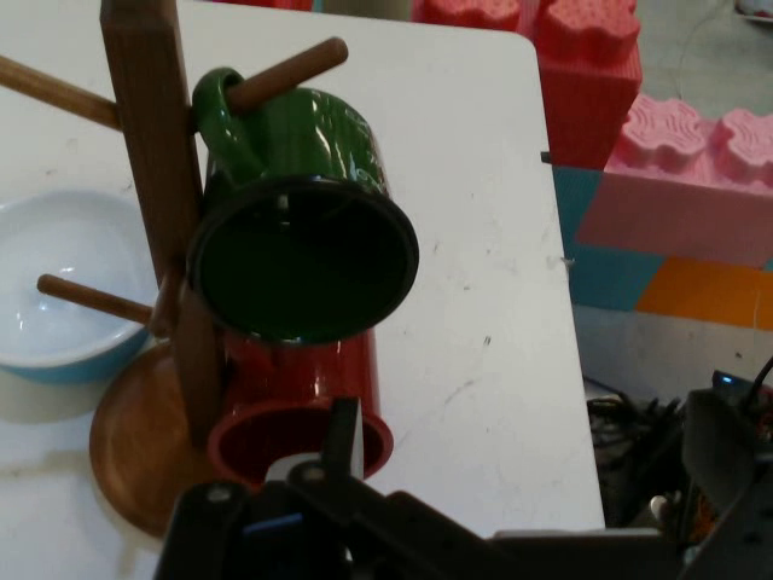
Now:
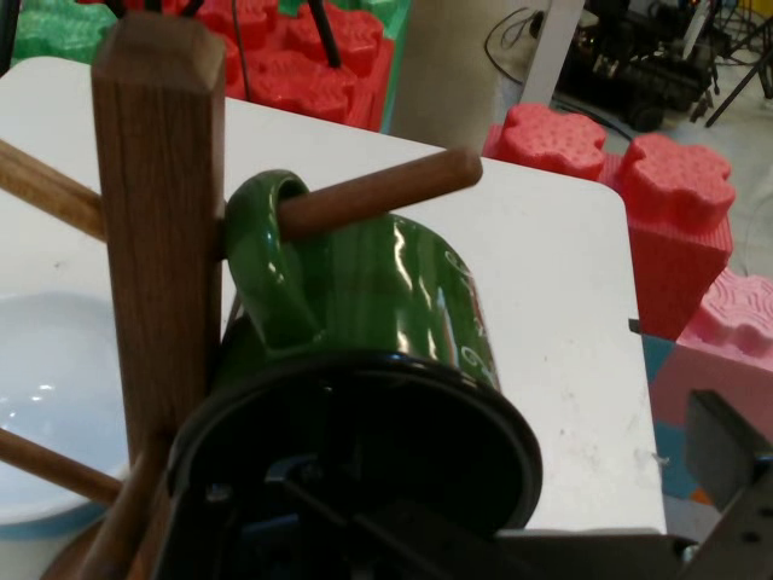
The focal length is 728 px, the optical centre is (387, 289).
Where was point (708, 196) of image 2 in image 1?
[615, 30]
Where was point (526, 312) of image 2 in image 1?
[453, 158]
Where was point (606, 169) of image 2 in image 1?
[524, 16]
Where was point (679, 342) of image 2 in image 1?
[606, 170]
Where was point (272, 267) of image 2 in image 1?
[228, 133]
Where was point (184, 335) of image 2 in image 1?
[180, 186]
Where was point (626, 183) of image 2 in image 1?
[542, 27]
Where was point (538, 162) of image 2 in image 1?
[458, 19]
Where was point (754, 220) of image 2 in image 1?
[687, 45]
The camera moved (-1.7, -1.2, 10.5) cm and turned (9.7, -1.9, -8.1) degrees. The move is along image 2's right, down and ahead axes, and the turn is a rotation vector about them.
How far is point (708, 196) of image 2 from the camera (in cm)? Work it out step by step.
Match in image 1: (615, 30)
Lens distortion: small
With the camera's turn undone = (615, 30) rotated by (-9.7, 1.9, 8.1) degrees = (657, 194)
Parallax in x = 657 - 708 = -51 px
Pixels from centre = 657 - 387 = 270 px
Depth = (focal length * move right - pixels from centre * move ahead) / parallax = (728 * (-1.7) - 270 * 10.5) / (-51) = (-1237.6 - 2835) / (-51) = -4072.6 / (-51) = 79.9 cm
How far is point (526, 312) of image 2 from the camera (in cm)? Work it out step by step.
Match in image 1: (453, 158)
Lens distortion: small
With the camera's turn undone = (453, 158) rotated by (-9.7, 1.9, 8.1) degrees = (485, 294)
Parallax in x = 485 - 526 = -41 px
Pixels from centre = 485 - 387 = 98 px
Depth = (focal length * move right - pixels from centre * move ahead) / parallax = (728 * (-1.7) - 98 * 10.5) / (-41) = (-1237.6 - 1029) / (-41) = -2266.6 / (-41) = 55.3 cm
